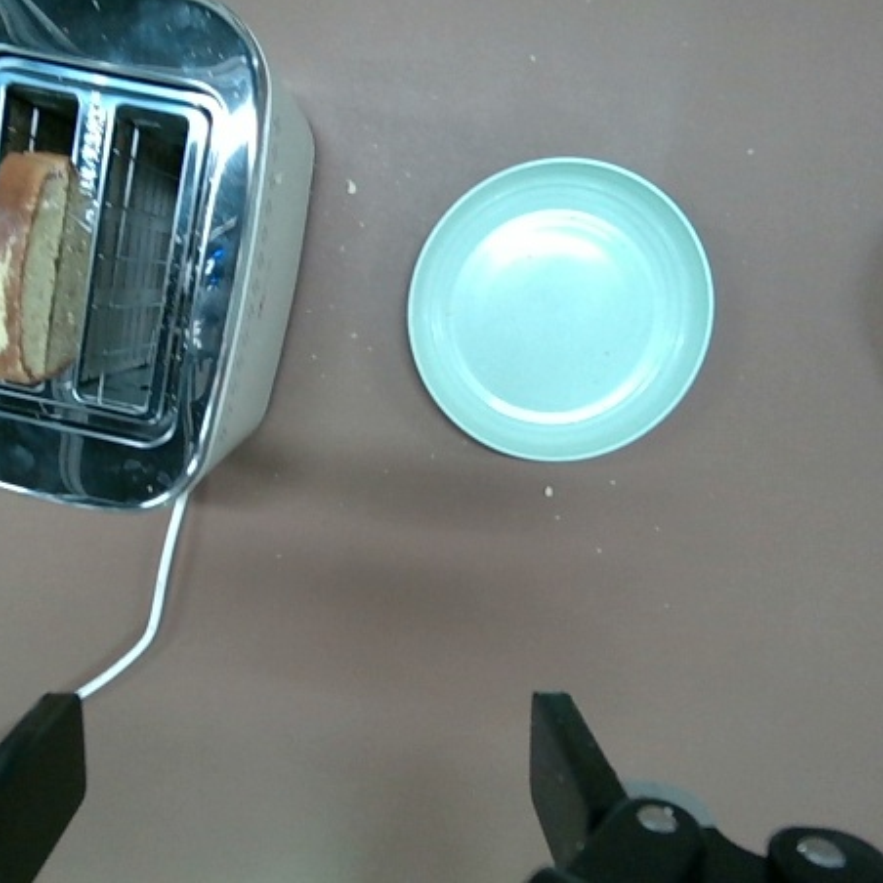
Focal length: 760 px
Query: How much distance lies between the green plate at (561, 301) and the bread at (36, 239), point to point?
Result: Approx. 338 millimeters
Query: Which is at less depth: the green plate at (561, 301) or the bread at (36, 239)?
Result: The bread
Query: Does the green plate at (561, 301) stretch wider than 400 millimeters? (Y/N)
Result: N
